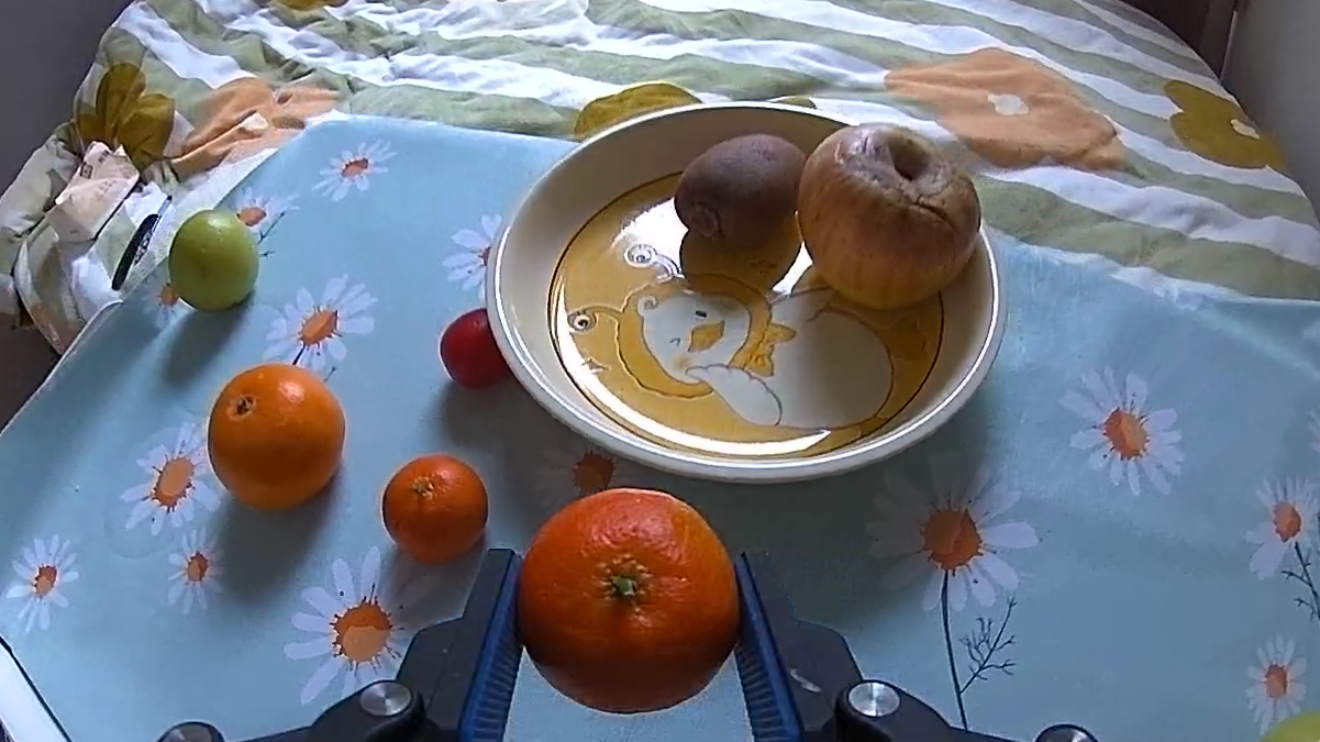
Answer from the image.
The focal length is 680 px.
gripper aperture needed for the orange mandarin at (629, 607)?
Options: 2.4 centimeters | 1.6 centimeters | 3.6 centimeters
3.6 centimeters

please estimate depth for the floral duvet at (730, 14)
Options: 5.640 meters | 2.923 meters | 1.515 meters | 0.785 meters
0.785 meters

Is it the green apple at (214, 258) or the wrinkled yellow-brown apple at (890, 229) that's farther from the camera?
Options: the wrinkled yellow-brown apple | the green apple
the green apple

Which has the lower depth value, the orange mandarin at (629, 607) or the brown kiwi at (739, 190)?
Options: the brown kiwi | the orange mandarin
the orange mandarin

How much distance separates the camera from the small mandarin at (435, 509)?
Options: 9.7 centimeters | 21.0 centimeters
21.0 centimeters

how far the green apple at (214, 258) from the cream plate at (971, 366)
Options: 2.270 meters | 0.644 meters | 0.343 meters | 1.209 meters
0.343 meters

